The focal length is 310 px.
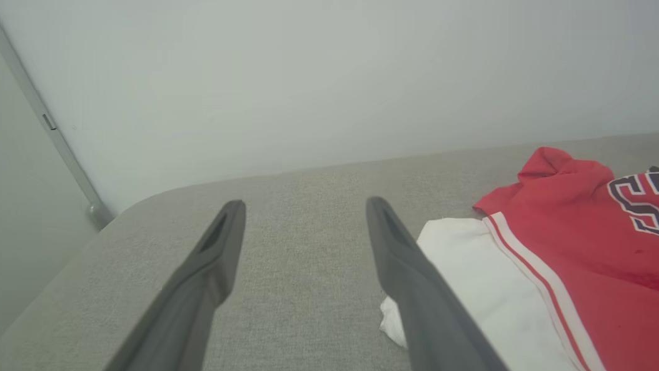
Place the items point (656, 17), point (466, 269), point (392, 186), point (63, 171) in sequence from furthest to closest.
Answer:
point (63, 171), point (656, 17), point (392, 186), point (466, 269)

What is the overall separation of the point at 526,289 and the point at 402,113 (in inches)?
17.54

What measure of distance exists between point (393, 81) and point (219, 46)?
33.3 cm

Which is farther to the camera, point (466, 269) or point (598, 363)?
point (466, 269)

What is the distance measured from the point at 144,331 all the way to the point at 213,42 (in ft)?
1.985

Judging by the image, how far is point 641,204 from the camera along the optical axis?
23.7 cm

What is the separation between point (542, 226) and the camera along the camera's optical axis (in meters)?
0.253

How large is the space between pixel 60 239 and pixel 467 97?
2.981 ft

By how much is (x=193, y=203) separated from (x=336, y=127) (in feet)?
1.065

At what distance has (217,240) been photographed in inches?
3.39

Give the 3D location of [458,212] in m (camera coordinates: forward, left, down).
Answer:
(0.317, -0.133, 0.028)

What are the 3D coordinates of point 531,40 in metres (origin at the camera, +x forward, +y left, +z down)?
(0.542, -0.360, -0.258)

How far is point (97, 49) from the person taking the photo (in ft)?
1.859

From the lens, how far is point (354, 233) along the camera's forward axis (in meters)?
0.311

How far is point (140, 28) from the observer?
0.547 meters

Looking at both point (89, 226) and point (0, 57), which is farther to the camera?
point (89, 226)

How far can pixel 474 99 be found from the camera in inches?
23.42

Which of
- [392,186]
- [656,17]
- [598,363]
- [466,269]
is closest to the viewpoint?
[598,363]

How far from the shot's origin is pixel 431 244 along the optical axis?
0.900 feet

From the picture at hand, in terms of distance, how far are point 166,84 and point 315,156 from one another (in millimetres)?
334

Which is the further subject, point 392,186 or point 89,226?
point 89,226

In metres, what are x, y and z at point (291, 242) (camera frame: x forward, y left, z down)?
(0.313, 0.039, 0.058)

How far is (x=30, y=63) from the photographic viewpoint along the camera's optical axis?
1.901ft
